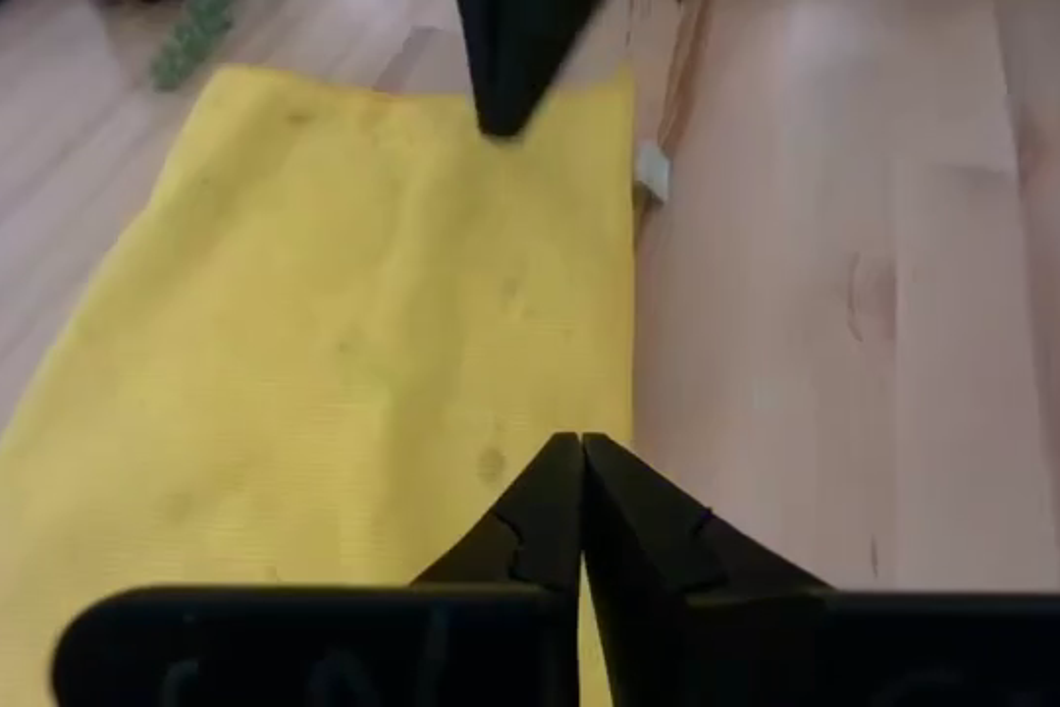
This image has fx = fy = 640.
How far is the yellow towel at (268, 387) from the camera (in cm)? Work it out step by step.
Physical span ~ 19.7 cm
Edges: (30, 387), (629, 387)
Span in the image = 629 - 30 = 599 px
Depth = focal length * physical span / span in the image = 640 * 19.7 / 599 = 21.0 cm
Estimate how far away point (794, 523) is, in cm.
17.7
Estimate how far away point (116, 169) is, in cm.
27.8
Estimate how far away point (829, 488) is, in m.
0.182
